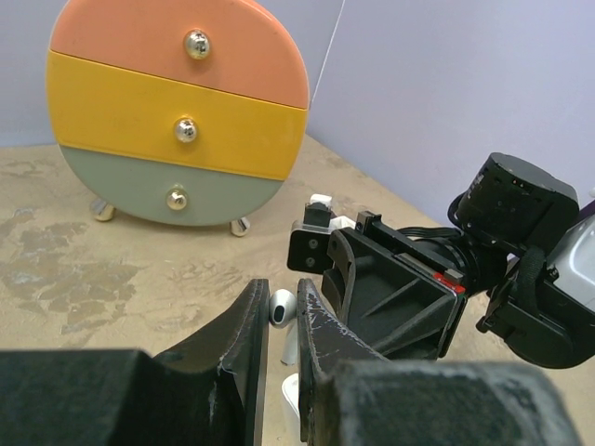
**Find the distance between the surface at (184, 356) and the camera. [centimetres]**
It's about 7.1 cm away.

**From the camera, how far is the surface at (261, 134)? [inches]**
13.9 in, roughly.

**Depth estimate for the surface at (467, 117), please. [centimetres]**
About 59.5 cm from the camera.

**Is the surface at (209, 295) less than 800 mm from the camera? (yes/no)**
yes

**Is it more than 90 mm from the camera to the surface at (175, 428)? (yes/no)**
no

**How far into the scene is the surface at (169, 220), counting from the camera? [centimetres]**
Its depth is about 39.4 cm.

